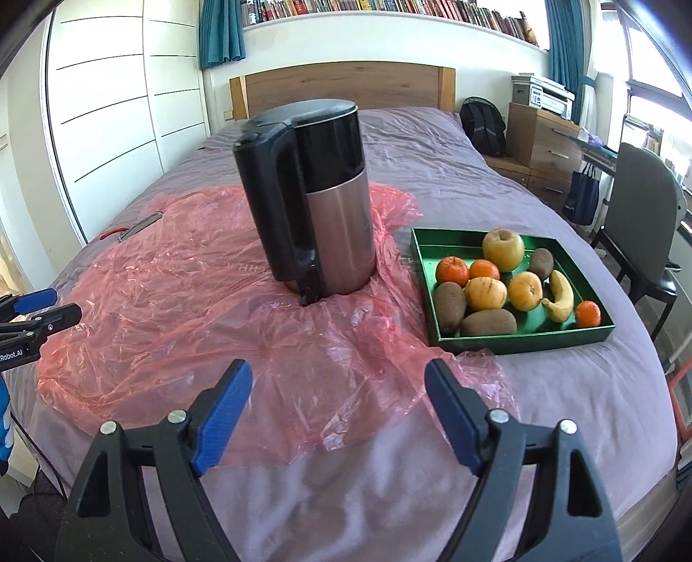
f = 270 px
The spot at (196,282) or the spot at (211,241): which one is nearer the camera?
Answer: the spot at (196,282)
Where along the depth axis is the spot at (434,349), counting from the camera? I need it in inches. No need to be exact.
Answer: 9 inches
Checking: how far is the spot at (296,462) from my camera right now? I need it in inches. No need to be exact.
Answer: 7 inches
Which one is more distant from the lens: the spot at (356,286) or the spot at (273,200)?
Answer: the spot at (356,286)
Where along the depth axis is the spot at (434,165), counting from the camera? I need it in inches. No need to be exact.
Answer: 29 inches
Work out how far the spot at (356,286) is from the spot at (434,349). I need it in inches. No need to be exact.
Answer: 6 inches
